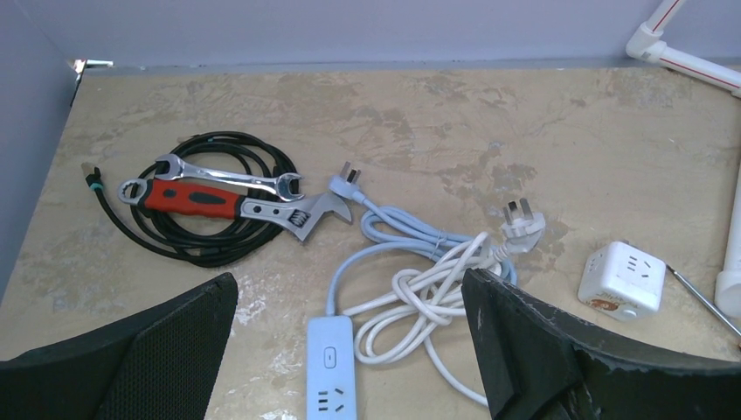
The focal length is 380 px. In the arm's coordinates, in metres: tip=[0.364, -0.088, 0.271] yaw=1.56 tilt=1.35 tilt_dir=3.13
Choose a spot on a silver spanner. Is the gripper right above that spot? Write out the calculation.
Silver spanner: pixel (181, 170)
Spot straight below the gripper: (356, 363)
Error right in the picture ≈ -0.205 m
Error up in the picture ≈ 0.197 m
Picture right, in the arm's axes = (cos(yaw), sin(yaw)) = (cos(1.56), sin(1.56)) = (0.011, 1.000)
Picture up, in the arm's axes = (-sin(yaw), cos(yaw)) = (-1.000, 0.011)
Move = error right × picture right + error up × picture up = -0.205 × (0.011, 1.000) + 0.197 × (-1.000, 0.011) = (-0.199, -0.203) m
Goal = tip + move = (0.364, -0.088) + (-0.199, -0.203) = (0.165, -0.291) m
Length of the move = √((-0.199)² + (-0.203)²) = 0.284 m
Lined up (within 0.02 m)? 0.284 ≥ 0.02, so no
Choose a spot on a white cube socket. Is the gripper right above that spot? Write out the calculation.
White cube socket: pixel (621, 286)
Spot straight below the gripper: (356, 363)
Error right in the picture ≈ 0.255 m
Error up in the picture ≈ 0.064 m
Picture right, in the arm's axes = (cos(yaw), sin(yaw)) = (cos(1.56), sin(1.56)) = (0.011, 1.000)
Picture up, in the arm's axes = (-sin(yaw), cos(yaw)) = (-1.000, 0.011)
Move = error right × picture right + error up × picture up = 0.255 × (0.011, 1.000) + 0.064 × (-1.000, 0.011) = (-0.061, 0.256) m
Goal = tip + move = (0.364, -0.088) + (-0.061, 0.256) = (0.303, 0.168) m
Length of the move = √((-0.061)² + 0.256²) = 0.263 m
Lined up (within 0.02 m)? 0.263 ≥ 0.02, so no
